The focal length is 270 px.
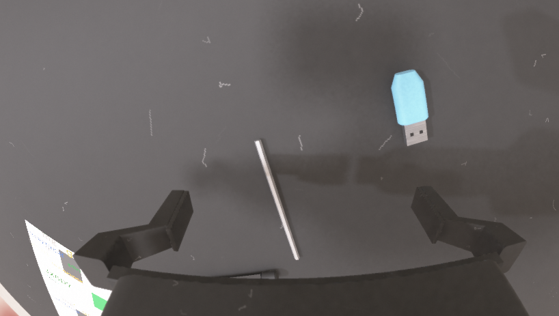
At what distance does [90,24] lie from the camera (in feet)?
0.363

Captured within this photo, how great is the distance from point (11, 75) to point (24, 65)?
2.0 centimetres

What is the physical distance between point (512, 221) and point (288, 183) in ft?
0.591

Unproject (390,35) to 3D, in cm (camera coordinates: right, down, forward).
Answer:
(5.1, -5.7, 11.0)

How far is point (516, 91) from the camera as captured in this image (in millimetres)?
113

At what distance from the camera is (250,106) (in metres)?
0.128

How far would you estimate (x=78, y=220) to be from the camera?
173mm

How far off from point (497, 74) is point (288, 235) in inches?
6.10

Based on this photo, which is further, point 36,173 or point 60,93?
point 36,173

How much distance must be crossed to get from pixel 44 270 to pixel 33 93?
231 mm

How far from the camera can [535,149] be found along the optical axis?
0.127m

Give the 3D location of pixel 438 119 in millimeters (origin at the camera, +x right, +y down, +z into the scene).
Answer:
(83, -21, 125)

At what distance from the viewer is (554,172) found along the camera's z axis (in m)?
0.133

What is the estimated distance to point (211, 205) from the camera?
0.509 feet

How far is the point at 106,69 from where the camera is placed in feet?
0.400

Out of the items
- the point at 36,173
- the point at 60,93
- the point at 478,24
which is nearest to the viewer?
the point at 478,24

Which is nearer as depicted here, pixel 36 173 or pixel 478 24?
pixel 478 24
